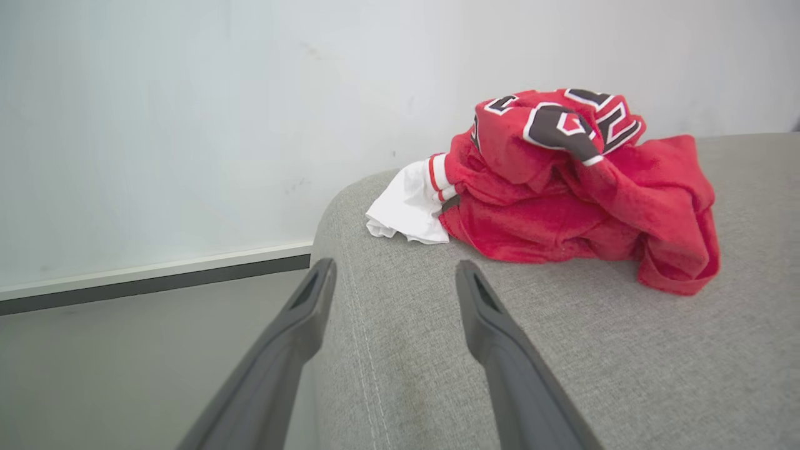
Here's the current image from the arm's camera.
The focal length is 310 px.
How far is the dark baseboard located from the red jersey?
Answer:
74.7 centimeters
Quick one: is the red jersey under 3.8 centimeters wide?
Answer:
Nope
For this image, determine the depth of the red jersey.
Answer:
17.5 centimeters
